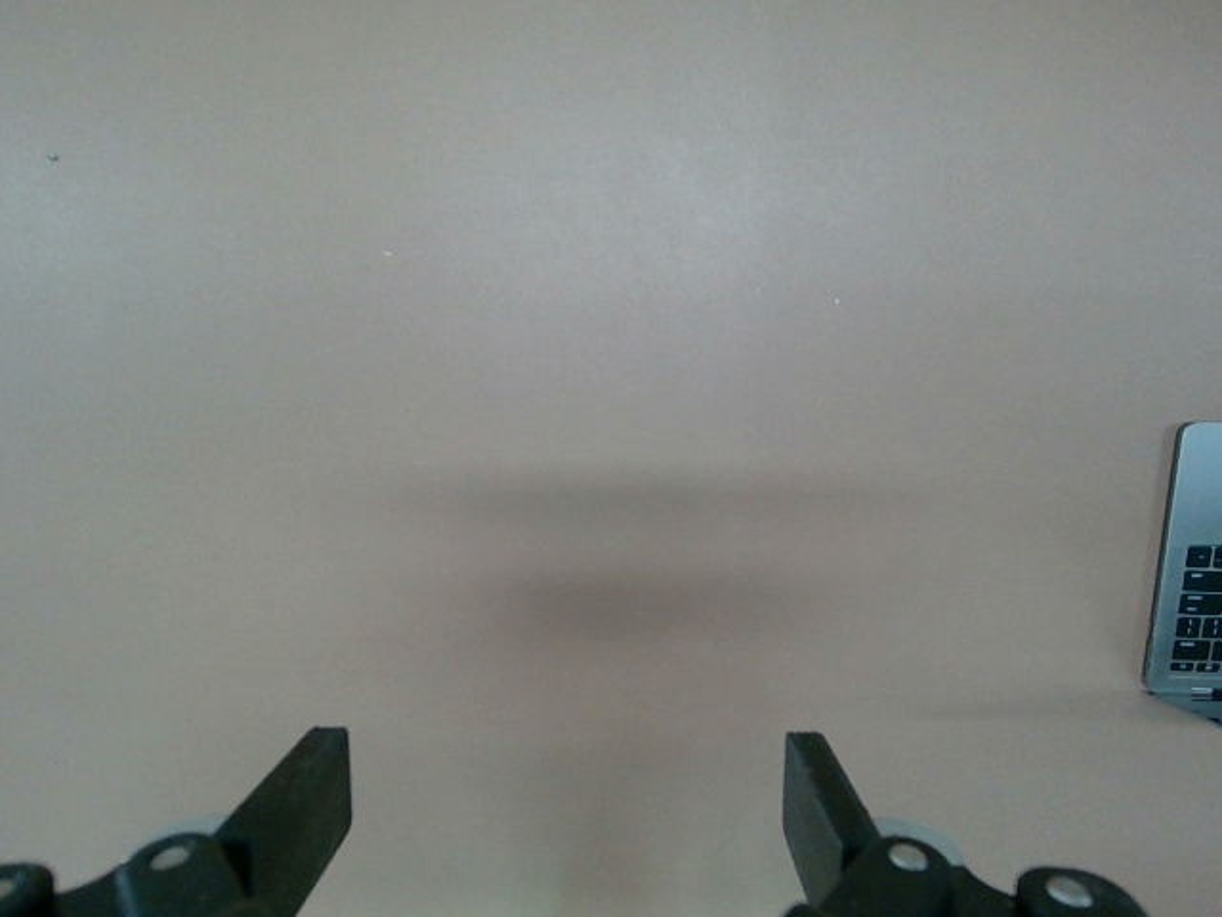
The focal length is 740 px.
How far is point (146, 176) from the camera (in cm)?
54.6
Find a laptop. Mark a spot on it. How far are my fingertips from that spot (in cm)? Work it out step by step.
Where the fingertips would meet: at (570, 746), depth ≈ 16.4 cm
Laptop: at (1180, 673), depth ≈ 56.5 cm
Ahead = object depth − fingertip depth = 56.5 − 16.4 = 40.1 cm
Right of the fingertips ≈ 44.5 cm
Down from the fingertips ≈ 9.7 cm
Distance = √(ahead² + right² + down²) = √(40.1² + 44.5² + 9.7²) = 60.7 cm
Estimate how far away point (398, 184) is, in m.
0.537
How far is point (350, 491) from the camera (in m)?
0.582
